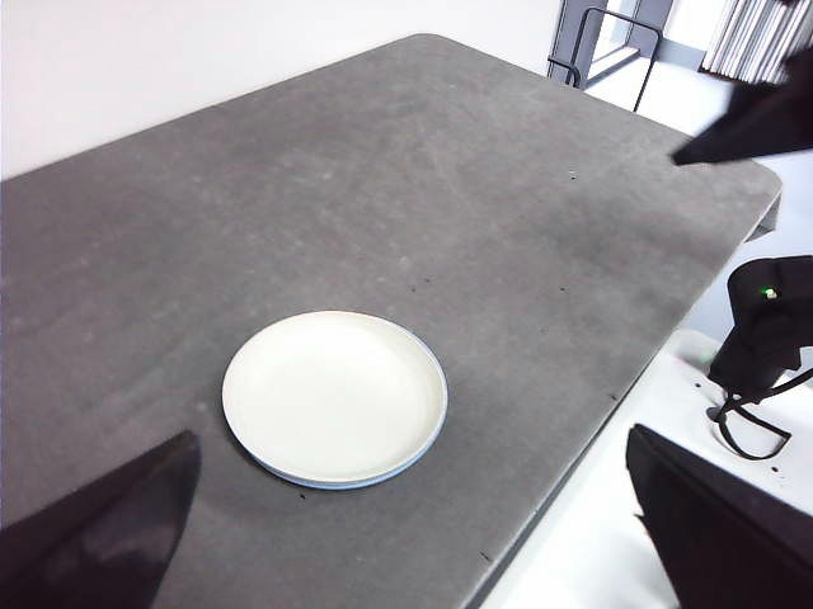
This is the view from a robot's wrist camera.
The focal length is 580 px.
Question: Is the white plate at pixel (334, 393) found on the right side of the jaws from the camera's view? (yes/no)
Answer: no

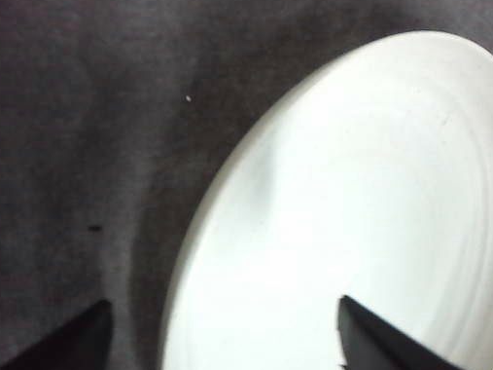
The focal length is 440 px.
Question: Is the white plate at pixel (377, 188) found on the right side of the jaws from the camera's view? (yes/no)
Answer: yes

